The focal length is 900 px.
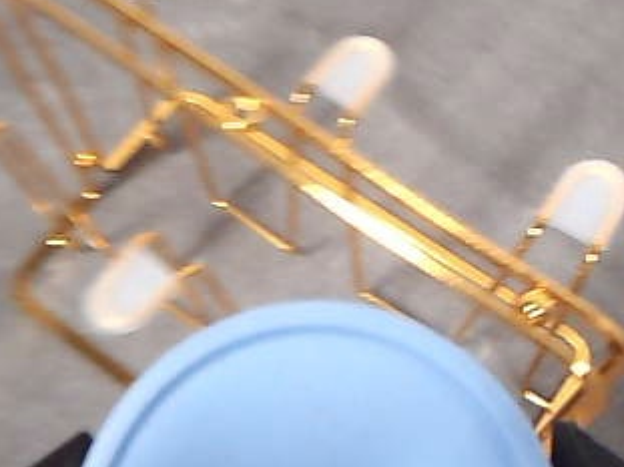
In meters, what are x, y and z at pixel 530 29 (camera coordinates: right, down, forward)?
(0.105, -0.099, 0.436)

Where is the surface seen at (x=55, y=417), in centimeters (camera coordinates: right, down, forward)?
(-10.8, 7.8, 38.2)

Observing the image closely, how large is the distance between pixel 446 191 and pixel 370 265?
4.9 centimetres

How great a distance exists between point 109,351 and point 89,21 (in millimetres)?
174

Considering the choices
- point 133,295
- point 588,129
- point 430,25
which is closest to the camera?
point 133,295

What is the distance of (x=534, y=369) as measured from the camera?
372mm

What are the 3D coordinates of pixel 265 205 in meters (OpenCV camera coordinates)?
(-0.021, -0.013, 0.412)

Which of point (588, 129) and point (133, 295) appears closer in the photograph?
point (133, 295)

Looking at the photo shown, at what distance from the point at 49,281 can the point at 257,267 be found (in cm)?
9.4

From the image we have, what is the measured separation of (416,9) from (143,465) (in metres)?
0.38

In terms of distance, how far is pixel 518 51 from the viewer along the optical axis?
0.43m

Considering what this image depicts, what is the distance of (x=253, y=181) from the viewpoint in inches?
16.42

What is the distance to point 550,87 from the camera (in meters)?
0.42

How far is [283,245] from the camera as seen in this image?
402 millimetres

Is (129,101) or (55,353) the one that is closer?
(55,353)

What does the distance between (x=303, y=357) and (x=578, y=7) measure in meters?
0.38

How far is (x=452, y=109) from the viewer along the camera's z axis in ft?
1.39

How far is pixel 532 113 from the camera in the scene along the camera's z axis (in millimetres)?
419

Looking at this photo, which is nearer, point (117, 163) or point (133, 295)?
point (133, 295)

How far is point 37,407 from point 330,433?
1.012 feet

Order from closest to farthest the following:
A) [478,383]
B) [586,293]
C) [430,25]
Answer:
[478,383], [586,293], [430,25]

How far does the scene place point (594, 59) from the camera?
16.80 inches

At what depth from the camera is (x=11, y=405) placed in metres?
0.39
